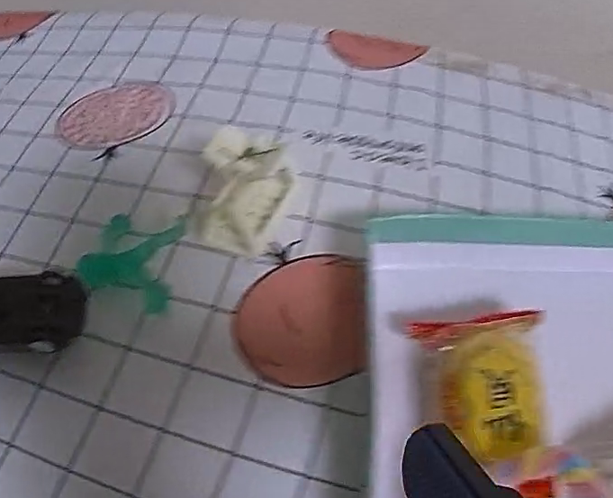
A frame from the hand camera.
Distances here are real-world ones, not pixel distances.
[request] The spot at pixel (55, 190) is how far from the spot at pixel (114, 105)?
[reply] approx. 73 millimetres
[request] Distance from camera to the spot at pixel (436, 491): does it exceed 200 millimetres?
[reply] no
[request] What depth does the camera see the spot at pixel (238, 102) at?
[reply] approx. 316 millimetres
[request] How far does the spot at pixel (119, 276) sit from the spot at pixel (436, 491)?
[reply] approx. 183 millimetres
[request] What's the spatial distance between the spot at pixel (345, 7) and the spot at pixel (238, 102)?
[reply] approx. 144 millimetres
